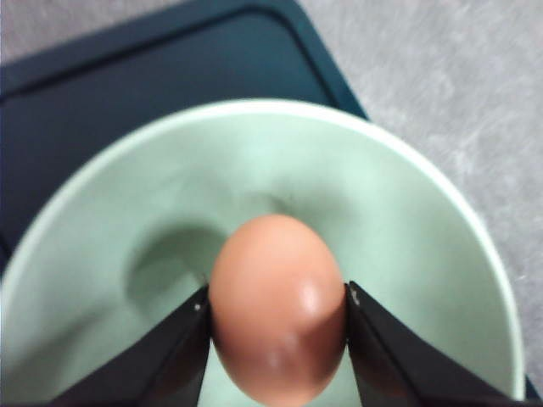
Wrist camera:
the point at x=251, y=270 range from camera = 4 in
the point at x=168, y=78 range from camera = 7 in
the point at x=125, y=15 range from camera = 7 in
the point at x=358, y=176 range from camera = 5 in
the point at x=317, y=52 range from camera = 7 in
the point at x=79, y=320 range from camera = 4 in
